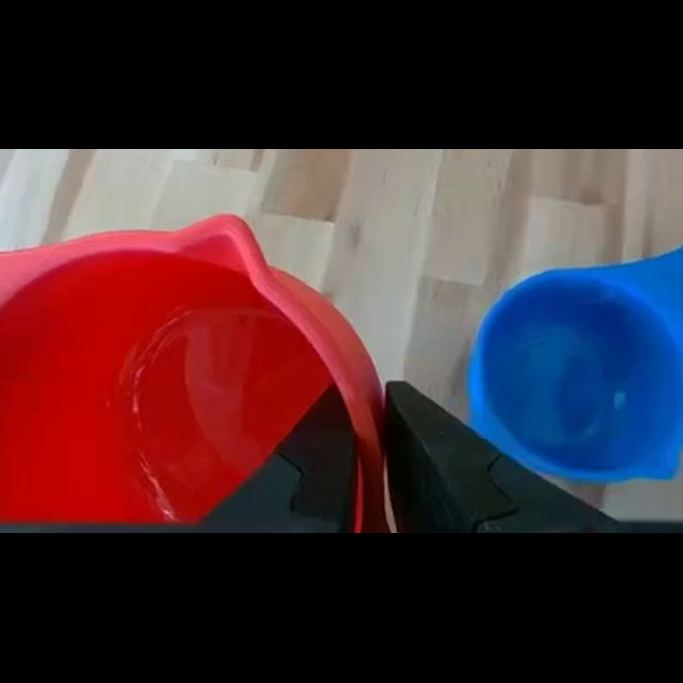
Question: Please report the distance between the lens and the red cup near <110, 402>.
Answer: 12.5 cm

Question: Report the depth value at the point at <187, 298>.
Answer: 12.0 cm

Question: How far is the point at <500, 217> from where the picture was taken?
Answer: 26.7 cm

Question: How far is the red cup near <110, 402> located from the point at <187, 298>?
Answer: 3.0 cm

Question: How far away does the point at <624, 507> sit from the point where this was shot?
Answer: 23.4 cm

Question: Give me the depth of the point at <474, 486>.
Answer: 6.8 cm

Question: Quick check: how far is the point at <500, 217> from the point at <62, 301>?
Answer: 21.3 cm

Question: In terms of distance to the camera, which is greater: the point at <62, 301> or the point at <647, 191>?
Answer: The point at <647, 191>

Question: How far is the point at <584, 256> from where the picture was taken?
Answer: 26.1 cm

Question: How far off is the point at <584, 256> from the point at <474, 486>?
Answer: 22.3 cm

